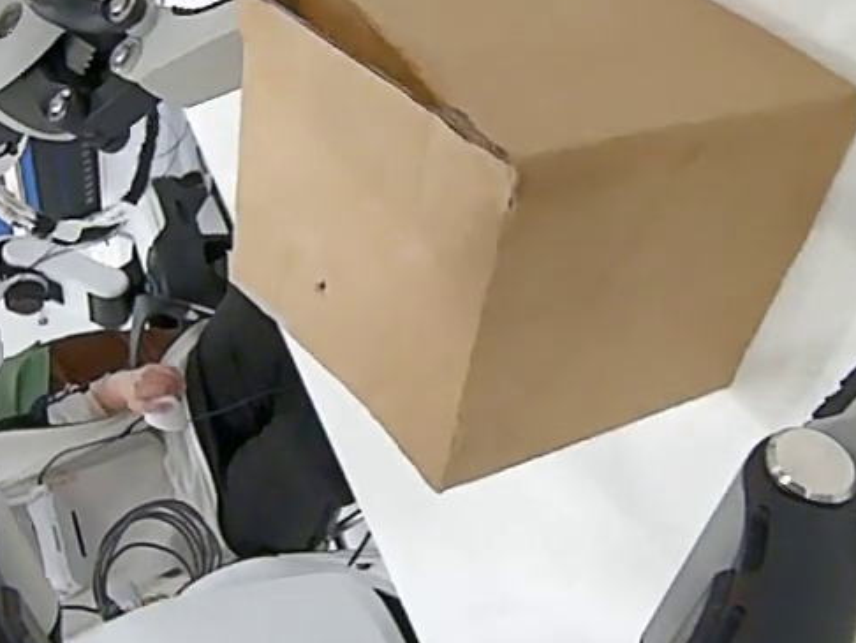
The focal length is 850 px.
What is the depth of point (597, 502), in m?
0.259
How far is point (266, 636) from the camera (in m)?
0.522
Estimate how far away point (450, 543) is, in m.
0.369
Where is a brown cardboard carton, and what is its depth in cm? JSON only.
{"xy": [531, 191], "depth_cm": 12.6}
